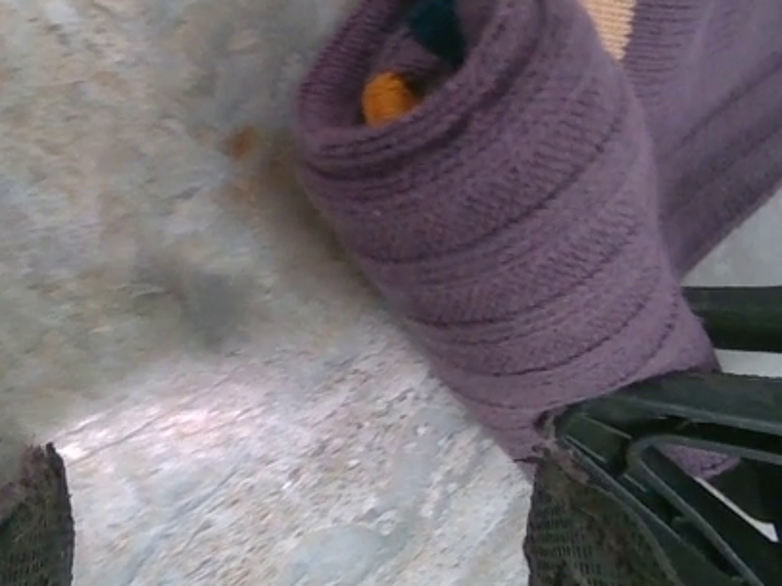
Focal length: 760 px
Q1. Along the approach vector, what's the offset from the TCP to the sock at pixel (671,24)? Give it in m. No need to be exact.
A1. Roughly 0.06 m.

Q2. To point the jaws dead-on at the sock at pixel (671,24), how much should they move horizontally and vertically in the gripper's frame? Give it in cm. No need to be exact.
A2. It's 6 cm right and 5 cm up.

